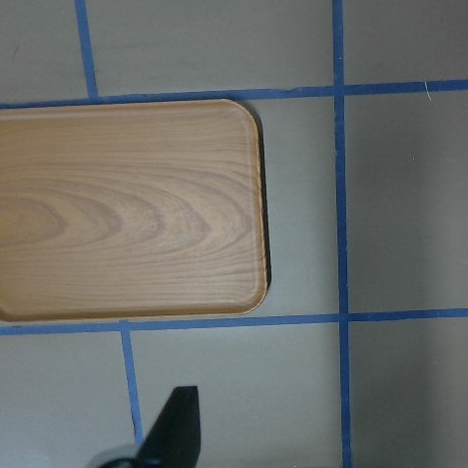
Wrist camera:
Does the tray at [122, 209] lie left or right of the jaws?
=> left
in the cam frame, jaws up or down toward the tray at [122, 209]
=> up
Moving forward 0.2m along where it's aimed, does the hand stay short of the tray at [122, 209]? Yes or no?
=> yes
